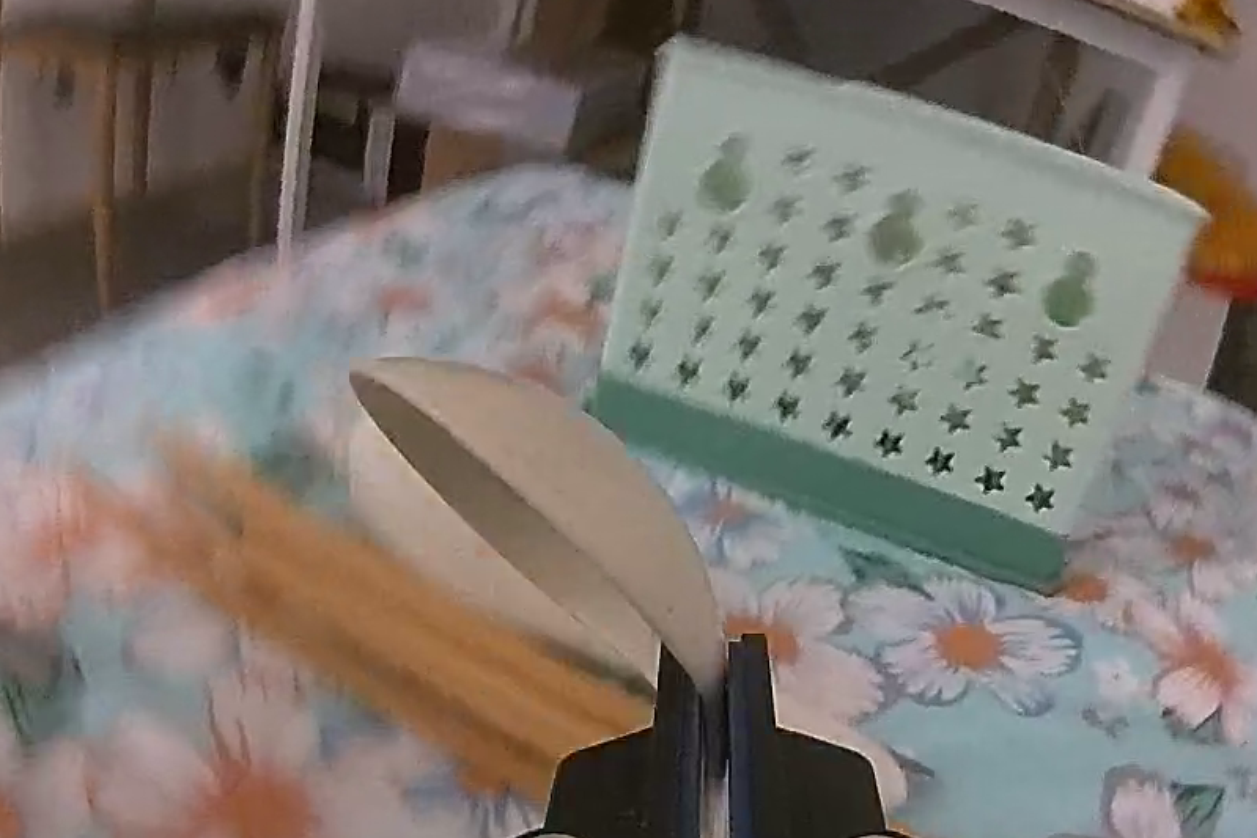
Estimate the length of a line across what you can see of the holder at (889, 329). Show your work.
Real size ~ 17.5 cm
Opposite edges: (630, 222), (1128, 399)
Size in pixels = sqrt((1128 - 630)**2 + (399 - 222)**2) = 529 px
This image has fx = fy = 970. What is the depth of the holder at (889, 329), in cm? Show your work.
Distance from the camera = focal length * real size / size in pixels = 970 * 17.5 / 529 = 32.1 cm
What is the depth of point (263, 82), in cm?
136.5
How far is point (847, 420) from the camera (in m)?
0.326
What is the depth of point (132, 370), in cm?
29.0
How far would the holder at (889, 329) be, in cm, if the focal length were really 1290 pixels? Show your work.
Distance from the camera = focal length * real size / size in pixels = 1290 * 17.5 / 529 = 42.7 cm
